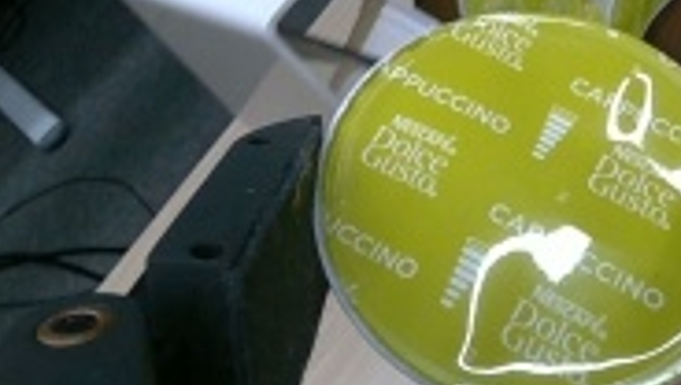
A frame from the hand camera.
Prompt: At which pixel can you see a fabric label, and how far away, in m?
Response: Not in frame.

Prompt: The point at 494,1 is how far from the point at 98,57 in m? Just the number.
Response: 1.722

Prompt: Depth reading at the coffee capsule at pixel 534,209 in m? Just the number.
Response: 0.095

